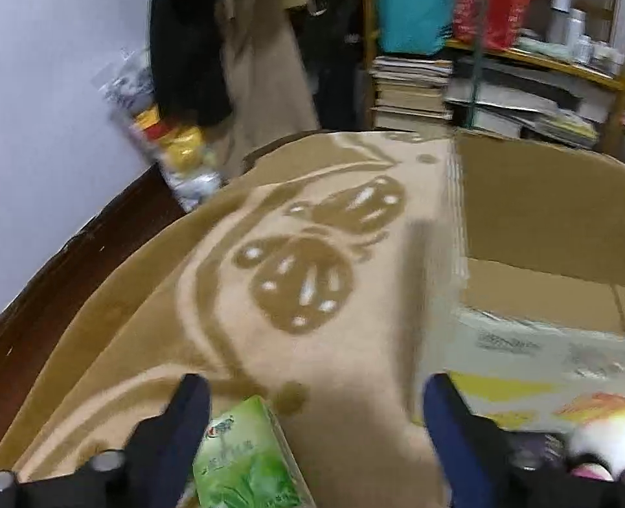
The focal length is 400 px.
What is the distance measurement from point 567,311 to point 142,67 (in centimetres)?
99.6

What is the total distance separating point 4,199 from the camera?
727 millimetres

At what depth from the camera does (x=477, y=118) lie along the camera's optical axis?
0.951 meters

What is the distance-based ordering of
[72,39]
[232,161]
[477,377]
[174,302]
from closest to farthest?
[477,377], [174,302], [72,39], [232,161]

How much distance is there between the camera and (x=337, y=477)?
0.197m

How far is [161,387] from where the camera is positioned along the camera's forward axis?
9.80 inches

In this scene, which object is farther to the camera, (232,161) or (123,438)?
(232,161)

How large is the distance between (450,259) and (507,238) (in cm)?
13.9

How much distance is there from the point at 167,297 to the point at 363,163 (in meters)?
0.258

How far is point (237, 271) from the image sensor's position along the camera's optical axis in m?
0.329

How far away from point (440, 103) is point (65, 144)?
0.953 m

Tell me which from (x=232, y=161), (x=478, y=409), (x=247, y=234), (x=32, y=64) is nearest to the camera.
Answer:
(x=478, y=409)

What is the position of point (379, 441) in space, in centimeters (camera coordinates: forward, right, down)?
(21.0, 3.8, 10.7)

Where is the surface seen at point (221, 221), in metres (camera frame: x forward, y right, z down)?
(0.397, -0.092, -0.034)

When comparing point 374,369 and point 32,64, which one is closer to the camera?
point 374,369

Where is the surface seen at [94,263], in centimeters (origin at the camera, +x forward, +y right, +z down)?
(101.2, -61.4, 1.9)

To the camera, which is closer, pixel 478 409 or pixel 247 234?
pixel 478 409

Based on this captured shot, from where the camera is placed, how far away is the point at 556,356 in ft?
0.435

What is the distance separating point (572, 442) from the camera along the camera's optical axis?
0.167 metres

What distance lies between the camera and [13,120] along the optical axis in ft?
2.262

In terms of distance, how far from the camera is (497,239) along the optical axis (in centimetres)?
27.5

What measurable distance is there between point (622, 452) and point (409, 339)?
0.518 ft

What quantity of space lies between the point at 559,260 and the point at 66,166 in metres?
1.039
